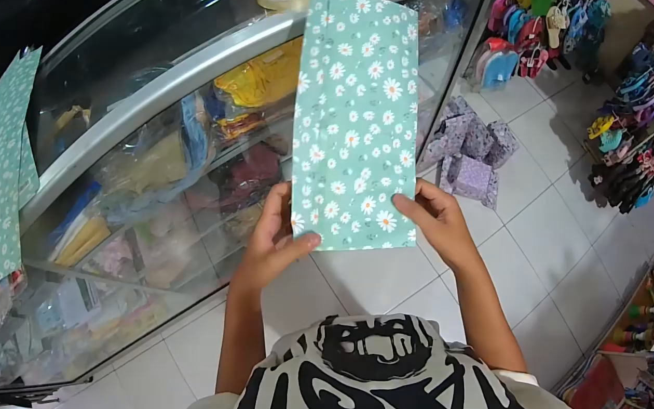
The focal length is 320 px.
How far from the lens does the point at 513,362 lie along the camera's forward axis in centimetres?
30.9

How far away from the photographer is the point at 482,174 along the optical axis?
1284 mm

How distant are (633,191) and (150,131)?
67.82 inches

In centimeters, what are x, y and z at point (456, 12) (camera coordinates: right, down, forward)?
(25.1, -39.3, 52.3)

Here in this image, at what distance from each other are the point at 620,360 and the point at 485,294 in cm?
117.7

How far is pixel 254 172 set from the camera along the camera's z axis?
0.75 m

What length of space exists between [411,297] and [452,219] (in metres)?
0.99

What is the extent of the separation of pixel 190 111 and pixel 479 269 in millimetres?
499

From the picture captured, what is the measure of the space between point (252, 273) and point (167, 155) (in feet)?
0.92

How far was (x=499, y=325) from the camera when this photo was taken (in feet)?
1.04

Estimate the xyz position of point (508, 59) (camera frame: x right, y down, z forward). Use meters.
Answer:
(0.832, -0.699, 1.214)

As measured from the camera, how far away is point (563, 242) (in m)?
1.26

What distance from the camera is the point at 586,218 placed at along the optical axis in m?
1.25

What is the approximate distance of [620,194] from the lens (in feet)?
3.33

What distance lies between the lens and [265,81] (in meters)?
0.52

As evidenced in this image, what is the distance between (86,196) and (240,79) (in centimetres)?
33.5

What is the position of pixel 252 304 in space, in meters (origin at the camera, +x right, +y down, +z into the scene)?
(-0.082, 0.107, 0.331)

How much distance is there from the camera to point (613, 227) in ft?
3.87
